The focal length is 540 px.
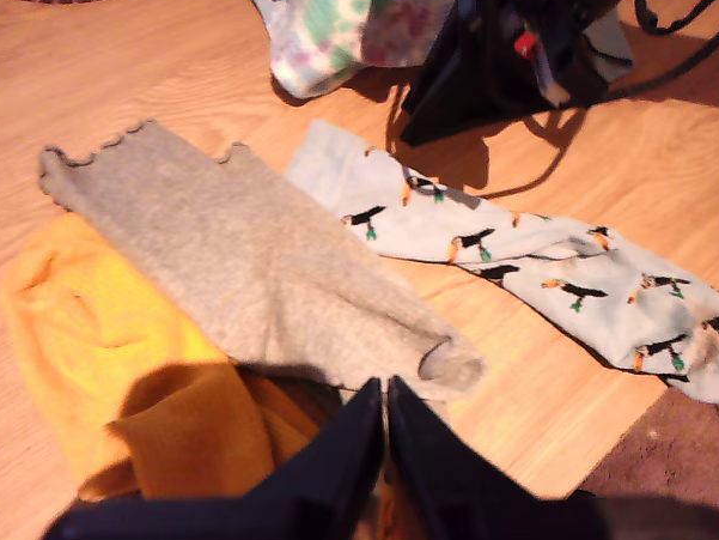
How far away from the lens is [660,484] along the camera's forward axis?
1.007 m

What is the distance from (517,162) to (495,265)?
84 millimetres

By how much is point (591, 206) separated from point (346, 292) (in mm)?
171

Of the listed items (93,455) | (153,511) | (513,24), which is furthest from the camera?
(93,455)

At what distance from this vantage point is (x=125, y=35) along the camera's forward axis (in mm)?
360

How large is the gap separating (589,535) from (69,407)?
0.756ft

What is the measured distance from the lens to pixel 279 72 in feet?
1.070

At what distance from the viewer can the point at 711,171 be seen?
357mm

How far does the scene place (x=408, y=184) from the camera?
30.2 cm

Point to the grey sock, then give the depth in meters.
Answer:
[239, 256], 0.262 meters

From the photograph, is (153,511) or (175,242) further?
(175,242)

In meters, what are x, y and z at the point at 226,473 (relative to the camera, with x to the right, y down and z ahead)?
(-0.052, 0.080, 0.213)

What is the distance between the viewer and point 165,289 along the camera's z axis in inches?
9.71

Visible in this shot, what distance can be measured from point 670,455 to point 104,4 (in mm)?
1146

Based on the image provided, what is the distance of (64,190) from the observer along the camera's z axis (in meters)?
0.277

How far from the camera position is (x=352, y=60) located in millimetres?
324

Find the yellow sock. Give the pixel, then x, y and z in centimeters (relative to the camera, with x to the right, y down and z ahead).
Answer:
(83, 329), at (-12.3, 2.7, 24.3)

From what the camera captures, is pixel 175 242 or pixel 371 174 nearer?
pixel 175 242

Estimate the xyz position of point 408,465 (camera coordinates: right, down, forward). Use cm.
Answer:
(0.9, 3.5, 9.5)
